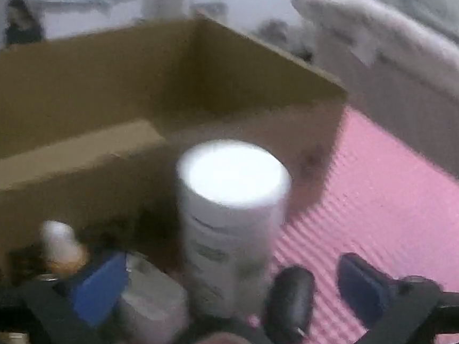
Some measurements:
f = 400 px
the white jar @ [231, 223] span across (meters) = 0.049
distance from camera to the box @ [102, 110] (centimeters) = 39.3
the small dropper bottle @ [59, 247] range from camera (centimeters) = 16.7
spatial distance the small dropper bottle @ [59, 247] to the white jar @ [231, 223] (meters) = 0.079
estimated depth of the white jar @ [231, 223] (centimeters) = 17.4
